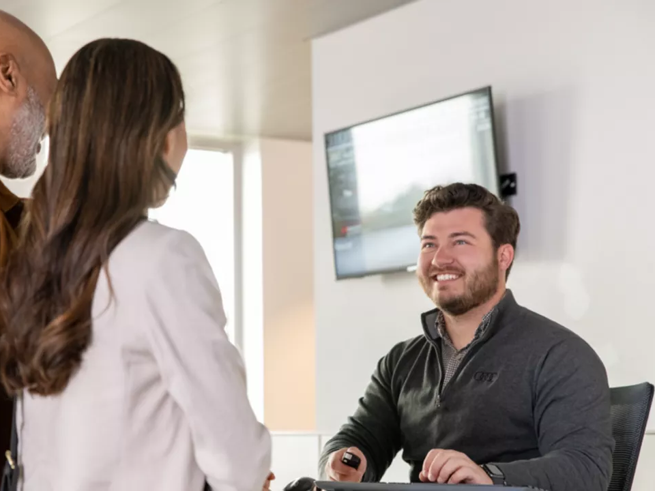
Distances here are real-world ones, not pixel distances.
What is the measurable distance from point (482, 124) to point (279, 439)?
5.26 feet

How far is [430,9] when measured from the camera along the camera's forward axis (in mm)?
4556

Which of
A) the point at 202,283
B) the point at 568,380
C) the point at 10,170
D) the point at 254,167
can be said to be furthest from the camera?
the point at 254,167

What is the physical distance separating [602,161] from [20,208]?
2.66m

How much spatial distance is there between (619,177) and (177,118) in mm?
2667

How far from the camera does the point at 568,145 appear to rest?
3923mm

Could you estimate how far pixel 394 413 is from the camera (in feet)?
8.16

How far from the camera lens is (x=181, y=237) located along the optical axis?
1273 millimetres

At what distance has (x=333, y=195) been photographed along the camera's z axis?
4915 millimetres

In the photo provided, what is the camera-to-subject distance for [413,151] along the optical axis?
4.48m

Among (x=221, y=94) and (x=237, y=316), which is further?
(x=237, y=316)

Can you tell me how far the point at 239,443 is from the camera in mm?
1241

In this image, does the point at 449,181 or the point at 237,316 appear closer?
the point at 449,181

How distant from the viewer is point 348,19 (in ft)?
16.1

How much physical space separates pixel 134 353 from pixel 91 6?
146 inches

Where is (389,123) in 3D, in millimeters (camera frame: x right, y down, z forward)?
(274, -545, 4616)

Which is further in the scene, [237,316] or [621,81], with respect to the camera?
[237,316]

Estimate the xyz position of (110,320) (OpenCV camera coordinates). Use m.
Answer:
(-0.27, 0.09, 1.25)

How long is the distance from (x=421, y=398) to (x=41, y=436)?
49.0 inches

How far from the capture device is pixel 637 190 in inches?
144

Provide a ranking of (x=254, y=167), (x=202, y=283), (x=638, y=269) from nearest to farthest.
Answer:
(x=202, y=283), (x=638, y=269), (x=254, y=167)

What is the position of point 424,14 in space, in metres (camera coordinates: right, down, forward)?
(0.43, -1.02, 4.59)

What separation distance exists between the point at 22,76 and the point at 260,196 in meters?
5.81
